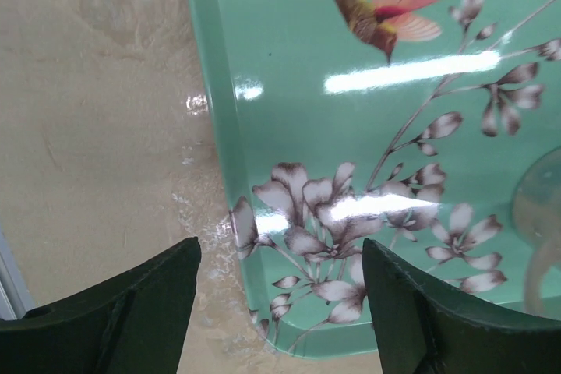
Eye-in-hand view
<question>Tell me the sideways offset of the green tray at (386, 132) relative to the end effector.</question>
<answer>right: 59mm</answer>
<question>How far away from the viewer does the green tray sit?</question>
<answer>around 194mm</answer>
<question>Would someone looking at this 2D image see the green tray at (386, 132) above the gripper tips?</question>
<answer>yes</answer>
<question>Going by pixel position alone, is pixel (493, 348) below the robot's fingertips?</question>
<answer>yes</answer>
